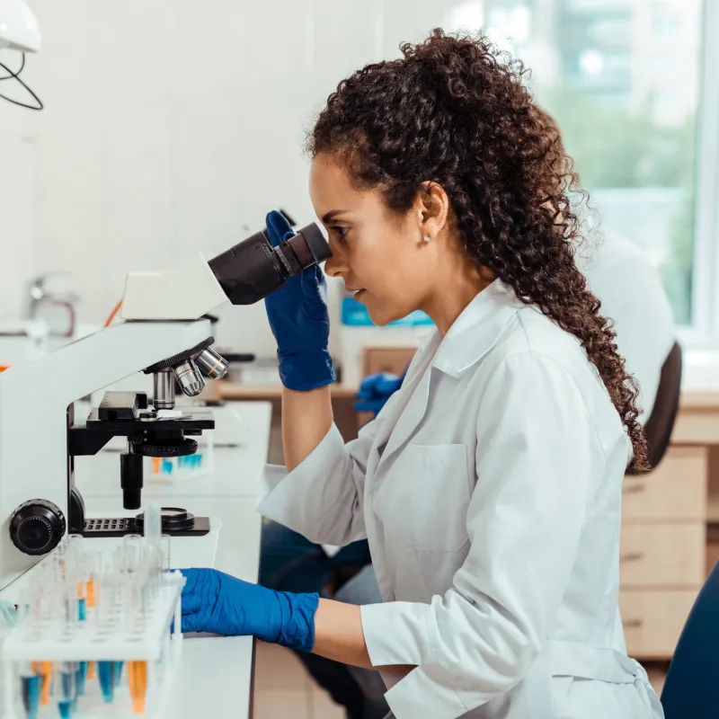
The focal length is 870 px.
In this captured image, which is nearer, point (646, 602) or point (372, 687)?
point (372, 687)

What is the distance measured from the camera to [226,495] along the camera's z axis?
1520 millimetres

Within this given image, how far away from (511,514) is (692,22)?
3.09 metres

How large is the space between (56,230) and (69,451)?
7.72 ft

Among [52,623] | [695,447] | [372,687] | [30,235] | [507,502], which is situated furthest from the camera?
[30,235]

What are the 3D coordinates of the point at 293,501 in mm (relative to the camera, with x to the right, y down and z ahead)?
(-100, 216, 1320)

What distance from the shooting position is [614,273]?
2.03m

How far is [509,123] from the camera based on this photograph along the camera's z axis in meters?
1.07

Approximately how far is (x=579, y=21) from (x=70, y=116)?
1.97 m

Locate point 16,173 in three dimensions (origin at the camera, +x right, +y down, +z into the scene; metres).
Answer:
(-1.16, -0.63, 2.95)

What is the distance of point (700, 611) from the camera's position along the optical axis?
106 centimetres

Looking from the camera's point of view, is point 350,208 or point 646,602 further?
point 646,602

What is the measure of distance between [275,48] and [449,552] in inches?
101

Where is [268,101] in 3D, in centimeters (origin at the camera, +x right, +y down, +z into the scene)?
(-34, -95, 320)

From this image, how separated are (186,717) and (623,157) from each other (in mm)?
3154

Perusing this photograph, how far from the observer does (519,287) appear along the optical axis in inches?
43.1

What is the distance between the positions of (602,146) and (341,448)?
252cm

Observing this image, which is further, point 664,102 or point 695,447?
point 664,102

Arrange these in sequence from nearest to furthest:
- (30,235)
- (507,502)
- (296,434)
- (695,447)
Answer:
1. (507,502)
2. (296,434)
3. (695,447)
4. (30,235)

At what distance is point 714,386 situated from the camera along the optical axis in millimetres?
2826

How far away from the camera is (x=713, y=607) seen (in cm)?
104

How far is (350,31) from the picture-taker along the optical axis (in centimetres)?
319

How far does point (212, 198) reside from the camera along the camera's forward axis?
3.22 m
